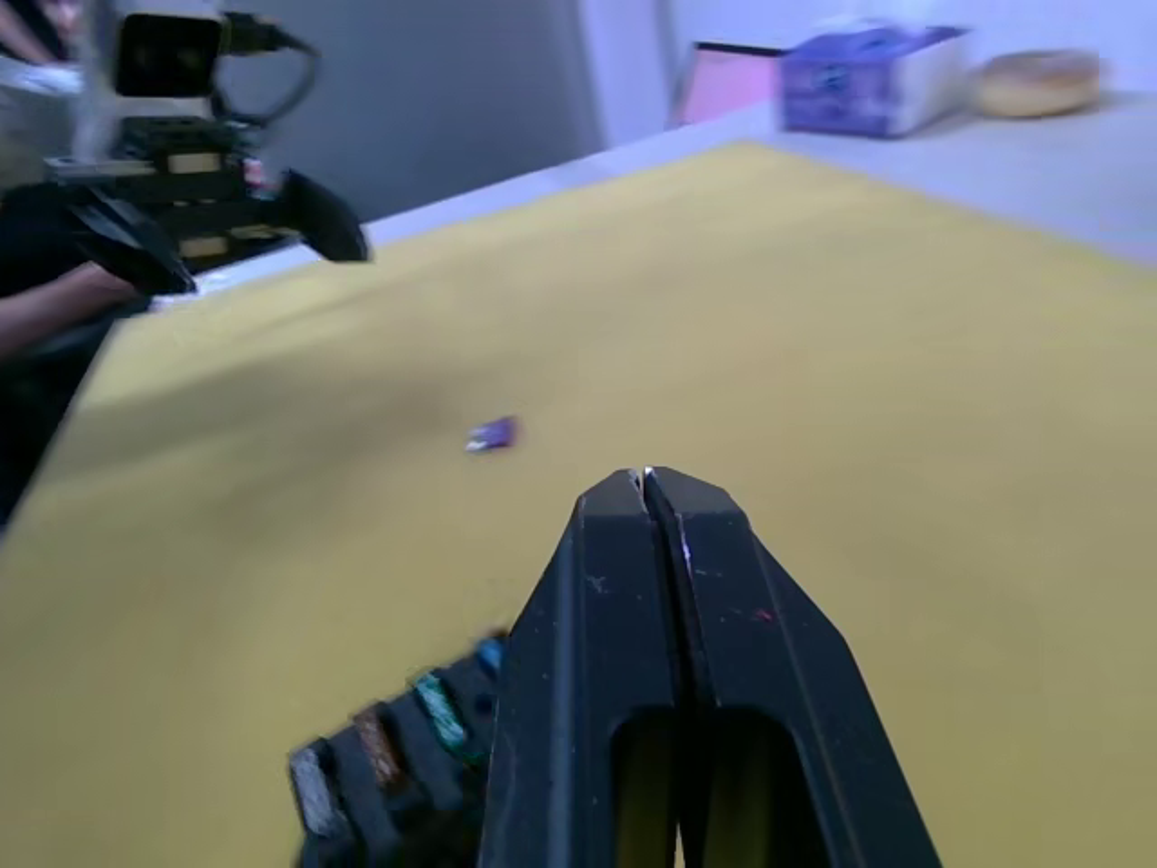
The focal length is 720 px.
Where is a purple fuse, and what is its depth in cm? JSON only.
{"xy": [496, 434], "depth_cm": 29.4}
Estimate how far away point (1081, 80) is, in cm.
52.7
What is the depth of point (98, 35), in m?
0.257
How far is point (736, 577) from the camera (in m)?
0.069
